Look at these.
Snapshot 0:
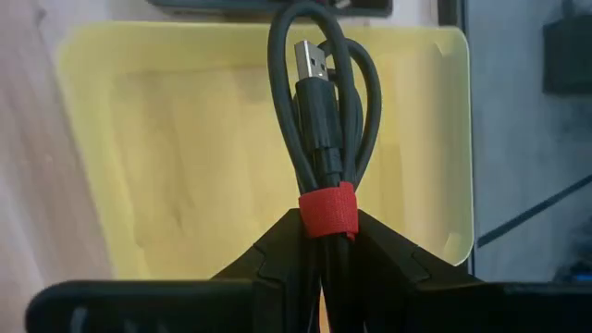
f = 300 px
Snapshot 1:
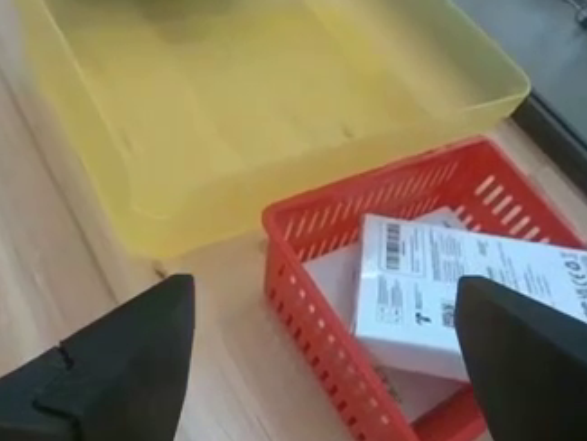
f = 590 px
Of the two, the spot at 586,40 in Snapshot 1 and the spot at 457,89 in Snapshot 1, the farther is the spot at 586,40 in Snapshot 1.
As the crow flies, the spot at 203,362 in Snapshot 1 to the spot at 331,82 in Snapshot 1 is 22.1 centimetres.
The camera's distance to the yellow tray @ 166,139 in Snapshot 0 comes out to 19.2 centimetres.
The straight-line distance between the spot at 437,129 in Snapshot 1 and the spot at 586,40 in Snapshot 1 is 269.2 centimetres.
